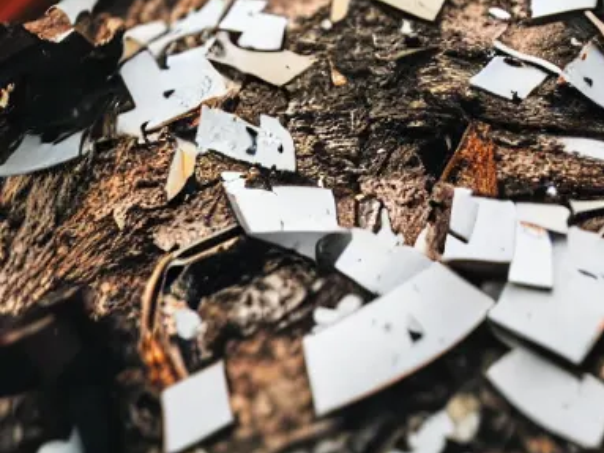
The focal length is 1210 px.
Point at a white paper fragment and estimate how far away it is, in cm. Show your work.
Location: (391, 336)
Opposite edges: (311, 385), (477, 289)
Size in pixels = √((477 - 311)² + (385 - 289)²) = 192 px
True size ≈ 4.0 cm
Depth = focal length × true size / size in pixels = 1210 × 4.0 / 192 = 25.2 cm
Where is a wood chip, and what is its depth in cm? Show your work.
Location: (473, 163)
Opposite edges: (473, 123), (473, 191)
Size in pixels = 191 - 123 = 68 px
True size ≈ 1.5 cm
Depth = focal length × true size / size in pixels = 1210 × 1.5 / 68 = 26.7 cm
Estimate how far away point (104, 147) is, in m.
0.286
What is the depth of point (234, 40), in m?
0.308
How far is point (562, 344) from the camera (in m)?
0.244
